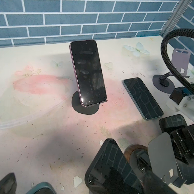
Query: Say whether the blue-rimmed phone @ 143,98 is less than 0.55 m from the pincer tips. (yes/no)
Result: yes
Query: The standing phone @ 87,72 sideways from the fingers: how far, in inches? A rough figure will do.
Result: right by 1 in
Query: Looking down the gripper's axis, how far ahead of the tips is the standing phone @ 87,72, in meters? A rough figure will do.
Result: 0.25 m
